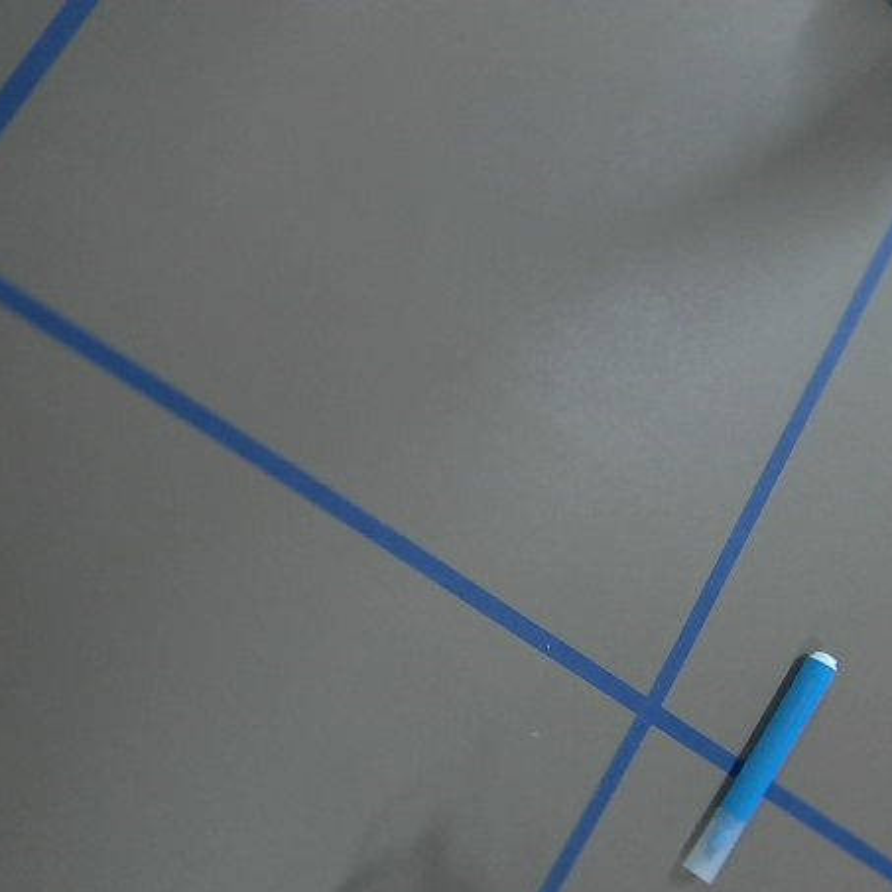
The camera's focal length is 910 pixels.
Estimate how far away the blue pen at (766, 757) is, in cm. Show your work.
True size: about 13.3 cm
Endpoints: (697, 874), (828, 654)
Apparent size = sqrt((828 - 697)^2 + (874 - 654)^2) = 256 px
Depth = focal length * true size / apparent size = 910 * 13.3 / 256 = 47.3 cm
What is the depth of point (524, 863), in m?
0.44
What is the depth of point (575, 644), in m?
0.45
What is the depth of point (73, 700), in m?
0.38
